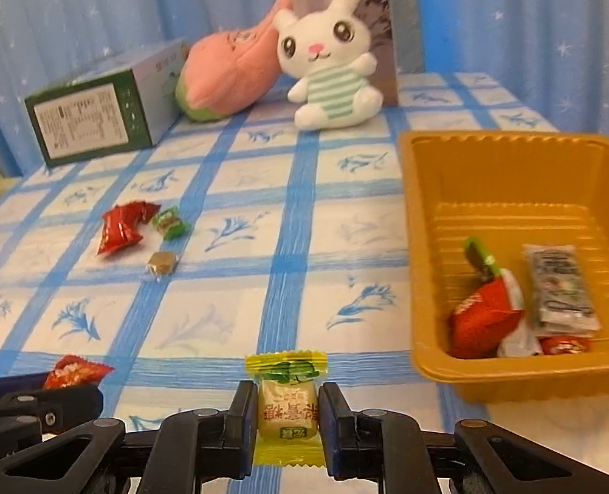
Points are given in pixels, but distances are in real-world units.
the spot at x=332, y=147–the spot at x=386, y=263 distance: 0.229 meters
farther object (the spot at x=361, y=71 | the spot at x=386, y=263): the spot at x=361, y=71
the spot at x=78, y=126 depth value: 0.627 meters
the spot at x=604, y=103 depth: 0.689 meters
